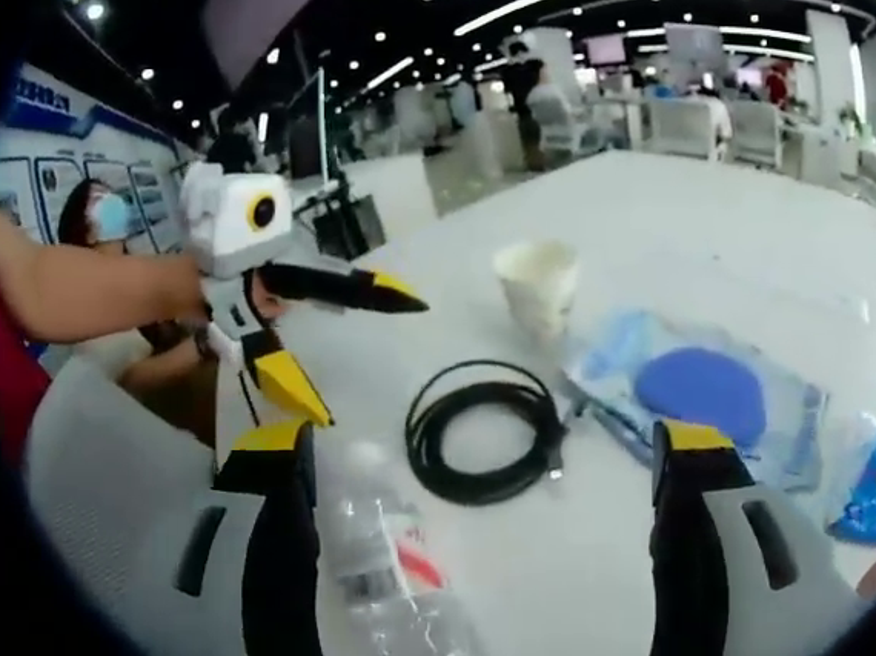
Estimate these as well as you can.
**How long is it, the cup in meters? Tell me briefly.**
The longest visible dimension of the cup is 0.09 meters.

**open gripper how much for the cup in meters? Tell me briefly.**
The physical width of the cup comes out to 0.06 meters.

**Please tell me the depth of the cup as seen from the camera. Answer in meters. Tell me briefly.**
From the viewpoint of this photo, the cup is 0.29 meters away.

